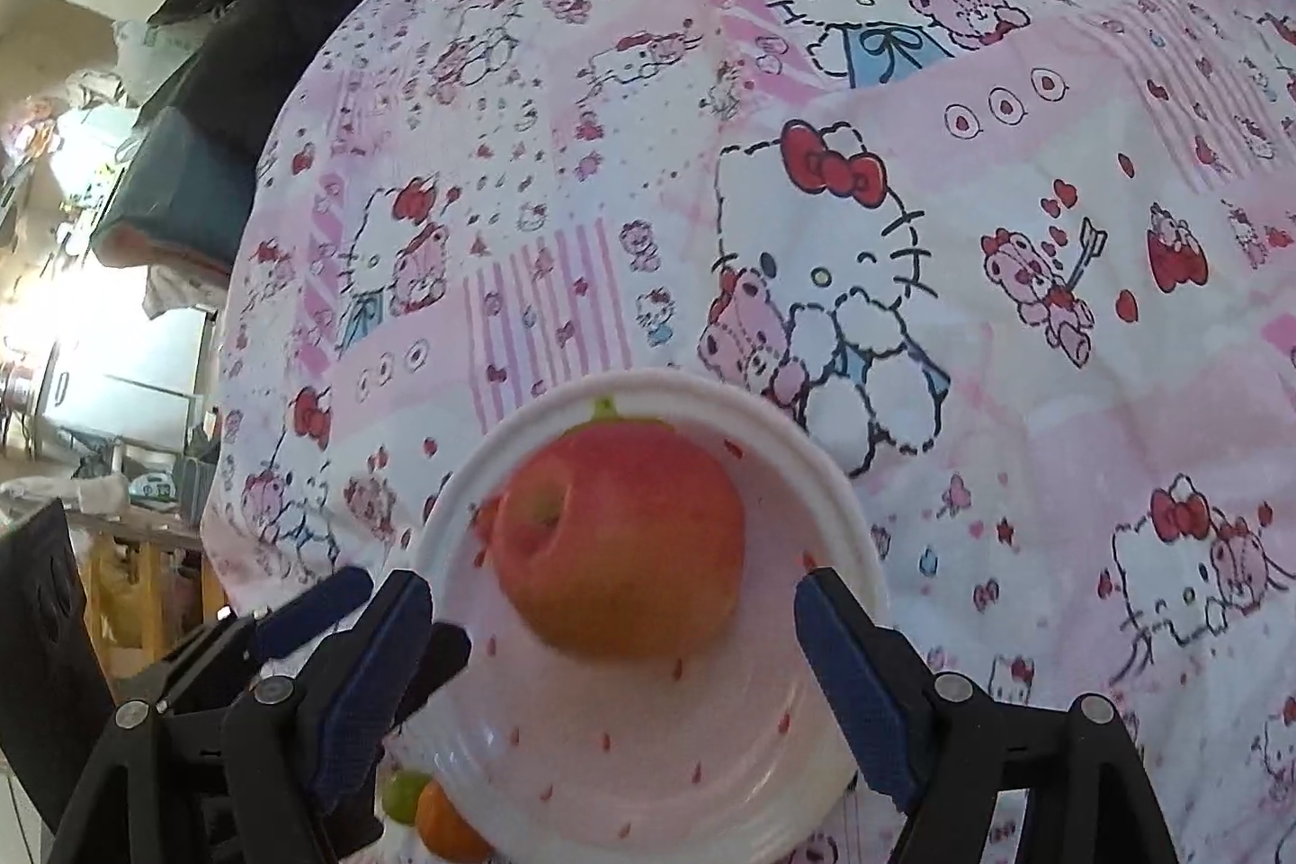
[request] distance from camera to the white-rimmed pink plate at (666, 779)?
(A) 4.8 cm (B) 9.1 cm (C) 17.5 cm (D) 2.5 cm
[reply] C
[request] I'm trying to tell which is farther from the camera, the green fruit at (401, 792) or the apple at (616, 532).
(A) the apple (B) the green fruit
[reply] B
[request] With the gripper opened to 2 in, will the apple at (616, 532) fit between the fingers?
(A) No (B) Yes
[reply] A
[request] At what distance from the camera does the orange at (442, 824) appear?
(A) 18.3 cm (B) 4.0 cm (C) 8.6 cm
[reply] A
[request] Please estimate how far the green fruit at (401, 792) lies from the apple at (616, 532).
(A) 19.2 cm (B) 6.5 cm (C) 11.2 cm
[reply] A
